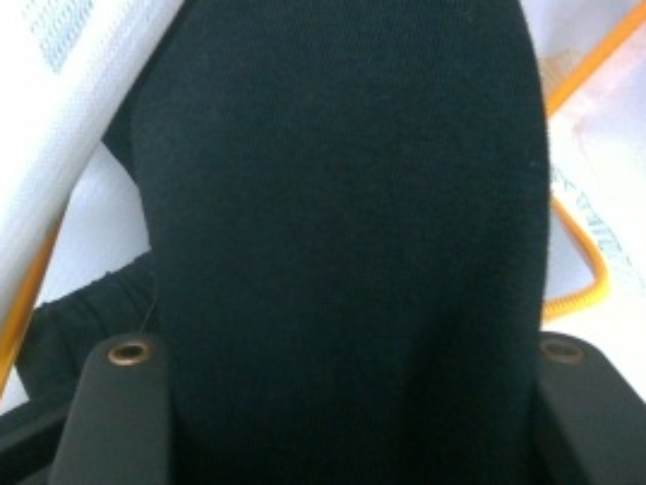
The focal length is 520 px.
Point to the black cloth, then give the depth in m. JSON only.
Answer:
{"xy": [347, 214], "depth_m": 0.063}

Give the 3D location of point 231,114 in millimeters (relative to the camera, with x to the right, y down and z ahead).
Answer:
(-11, -16, 64)

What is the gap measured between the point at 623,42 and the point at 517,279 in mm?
178

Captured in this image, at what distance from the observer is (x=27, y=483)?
62 millimetres

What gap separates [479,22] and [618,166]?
17.2 cm

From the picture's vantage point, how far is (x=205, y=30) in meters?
0.067

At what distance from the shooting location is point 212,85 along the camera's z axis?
2.56 inches

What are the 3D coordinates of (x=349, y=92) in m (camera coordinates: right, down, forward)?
(0.003, -0.018, 0.062)

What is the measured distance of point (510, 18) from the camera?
0.065m

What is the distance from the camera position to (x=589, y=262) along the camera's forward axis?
0.649ft

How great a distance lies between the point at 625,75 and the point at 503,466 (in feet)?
0.624

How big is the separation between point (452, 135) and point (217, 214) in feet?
0.097

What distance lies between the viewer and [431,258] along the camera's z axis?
0.065 meters

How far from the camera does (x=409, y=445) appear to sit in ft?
0.226

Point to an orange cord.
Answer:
(601, 272)

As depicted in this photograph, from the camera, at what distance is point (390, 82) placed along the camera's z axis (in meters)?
0.062
